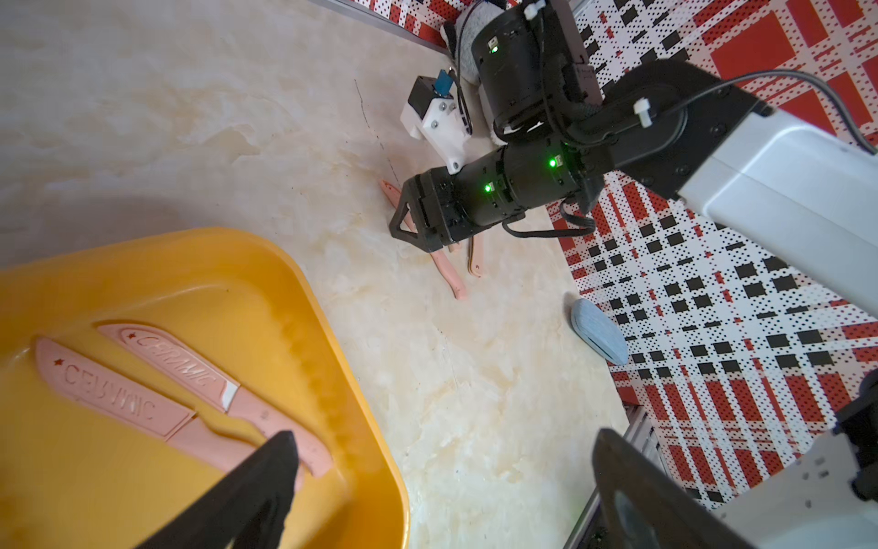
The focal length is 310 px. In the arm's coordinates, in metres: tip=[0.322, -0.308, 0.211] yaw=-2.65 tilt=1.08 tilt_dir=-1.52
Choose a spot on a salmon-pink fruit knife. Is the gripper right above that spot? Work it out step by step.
Salmon-pink fruit knife: at (163, 351)
Going straight down, the gripper lands at: (281, 438)
Error right in the picture ≈ -0.085 m
Error up in the picture ≈ 0.050 m
Picture right, in the arm's axes = (cos(yaw), sin(yaw)) = (cos(-2.65), sin(-2.65)) = (-0.882, -0.472)
Picture up, in the arm's axes = (-sin(yaw), cos(yaw)) = (0.472, -0.882)
Move = error right × picture right + error up × picture up = -0.085 × (-0.882, -0.472) + 0.050 × (0.472, -0.882) = (0.099, -0.004) m
Target = tip + move = (0.322, -0.308) + (0.099, -0.004) = (0.421, -0.312) m
Distance to move = √(0.099² + (-0.004)²) = 0.099 m
Lined up (within 0.02 m)? 0.099 ≥ 0.02, so no
